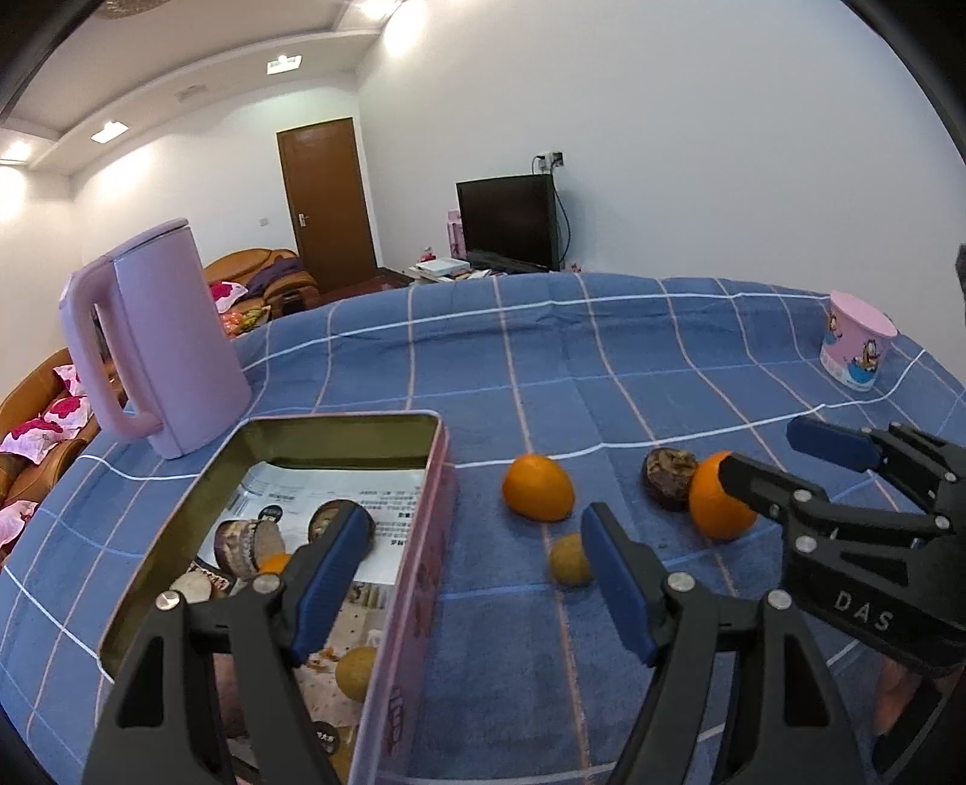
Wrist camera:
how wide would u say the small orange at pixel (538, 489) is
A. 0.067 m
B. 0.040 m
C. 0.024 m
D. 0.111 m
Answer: B
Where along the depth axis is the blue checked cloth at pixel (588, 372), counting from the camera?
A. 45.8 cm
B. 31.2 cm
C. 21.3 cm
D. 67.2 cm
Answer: B
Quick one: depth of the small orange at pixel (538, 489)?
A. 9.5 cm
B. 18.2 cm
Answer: B
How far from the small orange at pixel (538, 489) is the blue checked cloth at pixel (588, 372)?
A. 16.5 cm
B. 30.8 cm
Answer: A
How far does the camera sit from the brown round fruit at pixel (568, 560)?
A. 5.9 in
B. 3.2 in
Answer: A
